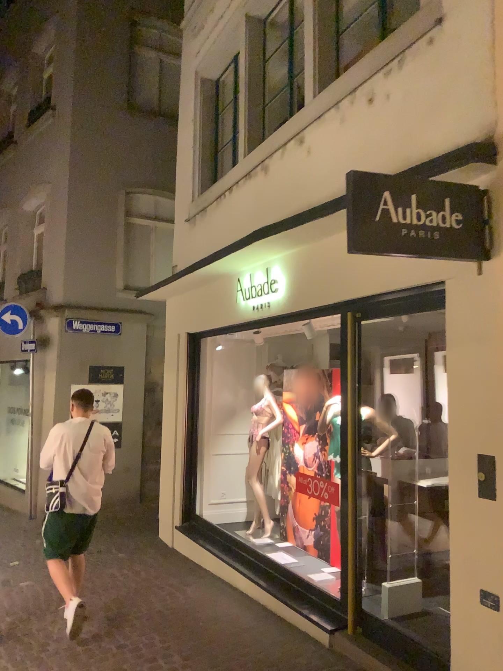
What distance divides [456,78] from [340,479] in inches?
102

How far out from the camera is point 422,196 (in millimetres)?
2660

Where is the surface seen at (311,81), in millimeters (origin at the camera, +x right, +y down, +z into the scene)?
(484, -1948, 4402)

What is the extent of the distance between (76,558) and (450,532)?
282 cm

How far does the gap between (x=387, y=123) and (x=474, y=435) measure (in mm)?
1947

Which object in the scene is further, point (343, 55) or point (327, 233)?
point (343, 55)

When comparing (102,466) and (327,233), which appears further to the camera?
(102,466)

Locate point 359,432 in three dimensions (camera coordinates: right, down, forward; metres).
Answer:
(0.77, 0.74, 3.97)

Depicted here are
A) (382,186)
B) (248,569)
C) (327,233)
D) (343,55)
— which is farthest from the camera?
(248,569)

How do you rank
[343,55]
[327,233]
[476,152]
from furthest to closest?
1. [343,55]
2. [327,233]
3. [476,152]

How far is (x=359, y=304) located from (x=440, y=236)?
122cm

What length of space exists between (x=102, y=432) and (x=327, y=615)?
2.15 m

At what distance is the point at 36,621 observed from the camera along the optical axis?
4133mm

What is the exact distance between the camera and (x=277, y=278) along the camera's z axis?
464 centimetres

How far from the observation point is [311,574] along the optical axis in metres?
4.19

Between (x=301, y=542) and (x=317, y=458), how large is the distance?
694 millimetres

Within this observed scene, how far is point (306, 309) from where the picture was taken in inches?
166

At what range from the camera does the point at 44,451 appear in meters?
4.23

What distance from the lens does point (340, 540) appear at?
3.81 meters

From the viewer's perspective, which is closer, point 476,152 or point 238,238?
point 476,152

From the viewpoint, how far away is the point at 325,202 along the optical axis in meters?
3.88

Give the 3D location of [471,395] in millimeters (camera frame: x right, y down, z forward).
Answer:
(1100, 336, 2775)

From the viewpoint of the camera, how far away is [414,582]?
4.07 m
